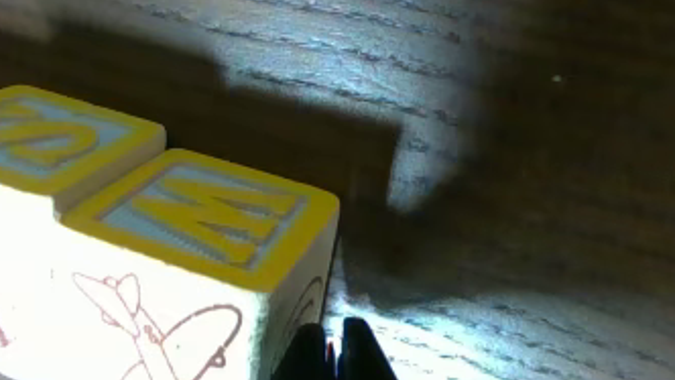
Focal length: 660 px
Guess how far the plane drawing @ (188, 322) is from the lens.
0.080 m, roughly.
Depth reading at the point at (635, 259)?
That's 0.091 m.
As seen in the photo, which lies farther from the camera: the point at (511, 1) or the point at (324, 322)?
The point at (324, 322) is farther.
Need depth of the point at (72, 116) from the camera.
It's roughly 0.101 m from the lens.
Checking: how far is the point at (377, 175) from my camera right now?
I'd say 0.097 m.
